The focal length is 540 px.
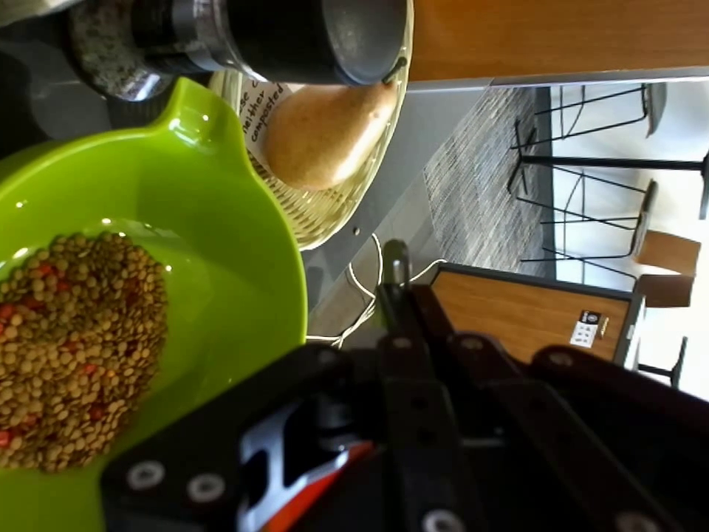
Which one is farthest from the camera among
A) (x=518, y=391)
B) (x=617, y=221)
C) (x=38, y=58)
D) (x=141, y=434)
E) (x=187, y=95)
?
(x=617, y=221)

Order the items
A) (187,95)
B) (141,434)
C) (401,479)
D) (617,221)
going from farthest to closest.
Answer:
1. (617,221)
2. (141,434)
3. (187,95)
4. (401,479)

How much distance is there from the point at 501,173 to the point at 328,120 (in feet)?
10.812

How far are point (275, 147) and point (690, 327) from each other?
4.313 meters

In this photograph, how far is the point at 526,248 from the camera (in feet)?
13.457

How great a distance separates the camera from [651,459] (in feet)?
0.357

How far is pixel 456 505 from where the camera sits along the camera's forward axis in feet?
0.238

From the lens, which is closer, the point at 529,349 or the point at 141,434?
the point at 141,434

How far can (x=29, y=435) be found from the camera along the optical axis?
245 millimetres

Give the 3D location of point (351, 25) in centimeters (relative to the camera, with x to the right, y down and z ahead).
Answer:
(-0.1, -8.1, 18.2)

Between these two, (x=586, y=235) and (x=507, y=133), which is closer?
(x=507, y=133)

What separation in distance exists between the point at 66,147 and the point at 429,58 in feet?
1.090

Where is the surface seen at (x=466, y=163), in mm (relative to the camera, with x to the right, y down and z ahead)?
(591, -546, 2948)

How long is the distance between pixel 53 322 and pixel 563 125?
388.3 cm

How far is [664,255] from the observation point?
3.643 meters

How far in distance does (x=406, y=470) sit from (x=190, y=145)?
0.188m

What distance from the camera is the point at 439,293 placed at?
2.728m

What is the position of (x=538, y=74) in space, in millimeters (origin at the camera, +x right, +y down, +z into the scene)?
(130, -137, 399)

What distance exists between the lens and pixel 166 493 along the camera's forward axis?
0.080 meters

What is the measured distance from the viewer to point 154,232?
28.2cm

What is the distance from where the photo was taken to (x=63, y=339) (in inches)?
10.07

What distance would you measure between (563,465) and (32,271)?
0.239m
